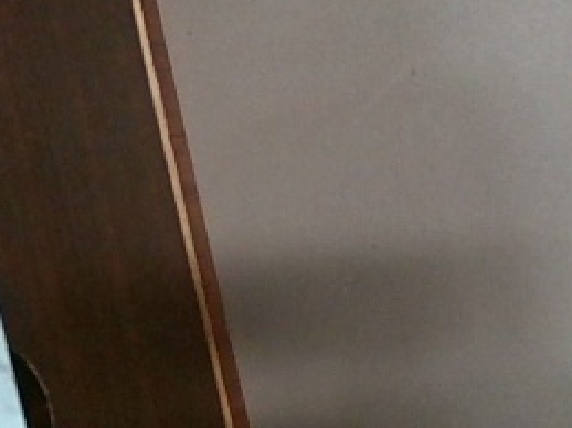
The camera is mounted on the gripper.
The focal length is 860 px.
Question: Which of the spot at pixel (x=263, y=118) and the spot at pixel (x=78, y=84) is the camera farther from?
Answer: The spot at pixel (x=263, y=118), I'd say.

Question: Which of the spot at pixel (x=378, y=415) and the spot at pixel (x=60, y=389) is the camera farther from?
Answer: The spot at pixel (x=378, y=415), I'd say.

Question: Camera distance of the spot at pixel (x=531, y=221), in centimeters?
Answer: It's 24.4 centimetres away.

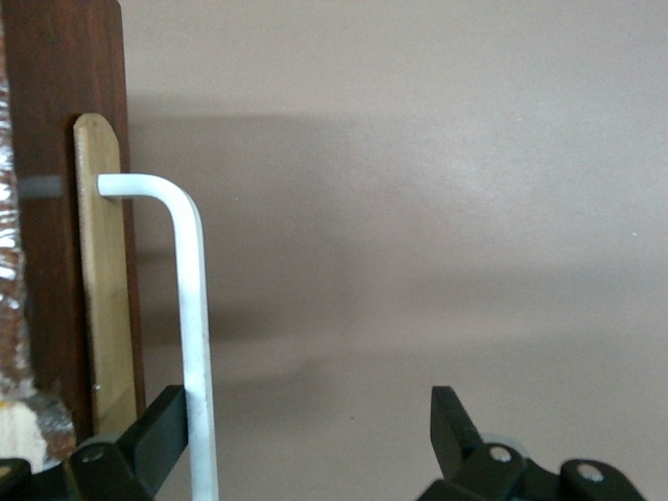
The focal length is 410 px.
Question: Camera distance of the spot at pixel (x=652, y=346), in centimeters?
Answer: It's 33.0 centimetres away.

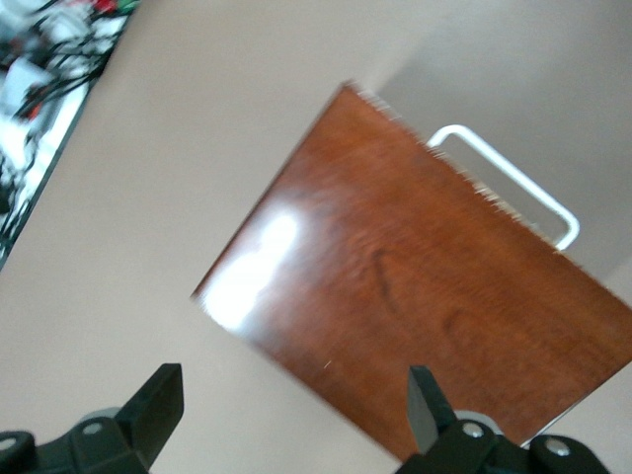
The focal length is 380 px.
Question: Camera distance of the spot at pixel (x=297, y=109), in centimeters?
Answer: It's 53.6 centimetres away.

